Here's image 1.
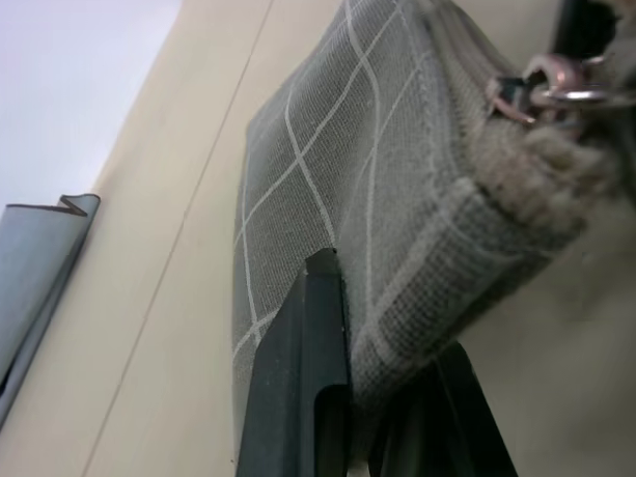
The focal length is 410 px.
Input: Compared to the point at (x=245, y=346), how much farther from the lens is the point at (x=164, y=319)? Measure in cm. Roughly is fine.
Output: Around 13 cm.
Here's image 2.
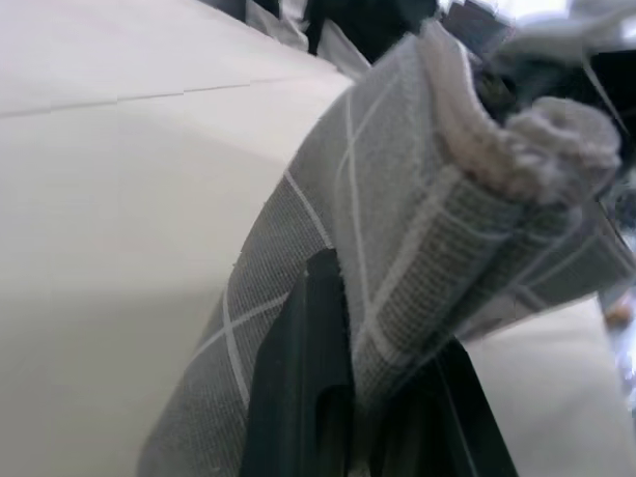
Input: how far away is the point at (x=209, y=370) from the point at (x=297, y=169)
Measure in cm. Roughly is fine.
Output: Around 6 cm.
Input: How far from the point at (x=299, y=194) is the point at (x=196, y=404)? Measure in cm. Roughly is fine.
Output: Around 6 cm.
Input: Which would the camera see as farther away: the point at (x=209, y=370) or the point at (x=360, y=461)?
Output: The point at (x=209, y=370).
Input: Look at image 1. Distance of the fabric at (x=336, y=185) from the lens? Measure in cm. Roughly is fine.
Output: Around 11 cm.
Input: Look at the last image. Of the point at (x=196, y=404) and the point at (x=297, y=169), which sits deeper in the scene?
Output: The point at (x=297, y=169).
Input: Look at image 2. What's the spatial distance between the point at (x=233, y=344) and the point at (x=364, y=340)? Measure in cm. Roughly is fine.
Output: Around 4 cm.
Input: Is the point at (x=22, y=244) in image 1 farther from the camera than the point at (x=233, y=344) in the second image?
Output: Yes.
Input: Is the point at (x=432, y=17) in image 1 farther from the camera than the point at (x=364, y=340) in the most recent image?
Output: Yes.
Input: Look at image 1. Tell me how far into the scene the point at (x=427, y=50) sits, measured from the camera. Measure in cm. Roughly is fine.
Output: Around 8 cm.
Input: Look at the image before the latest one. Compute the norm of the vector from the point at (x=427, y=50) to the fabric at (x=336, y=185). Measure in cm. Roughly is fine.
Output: Around 4 cm.
